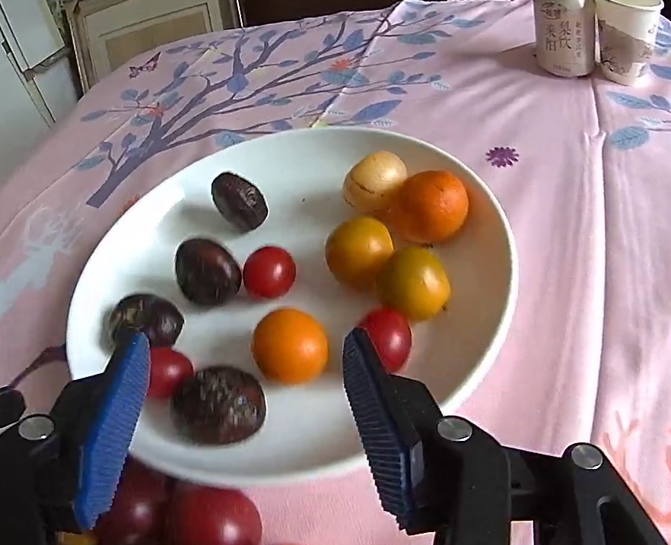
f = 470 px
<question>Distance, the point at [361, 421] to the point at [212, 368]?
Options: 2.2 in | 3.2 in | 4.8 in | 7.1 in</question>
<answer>4.8 in</answer>
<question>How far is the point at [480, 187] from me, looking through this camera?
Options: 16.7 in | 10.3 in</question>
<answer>10.3 in</answer>
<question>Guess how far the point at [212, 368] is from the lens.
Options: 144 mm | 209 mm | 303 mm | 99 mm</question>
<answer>209 mm</answer>
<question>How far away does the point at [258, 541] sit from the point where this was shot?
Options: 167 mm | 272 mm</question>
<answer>167 mm</answer>
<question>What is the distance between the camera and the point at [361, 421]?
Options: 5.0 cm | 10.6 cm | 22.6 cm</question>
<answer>10.6 cm</answer>
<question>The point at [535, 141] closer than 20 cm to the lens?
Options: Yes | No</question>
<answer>No</answer>
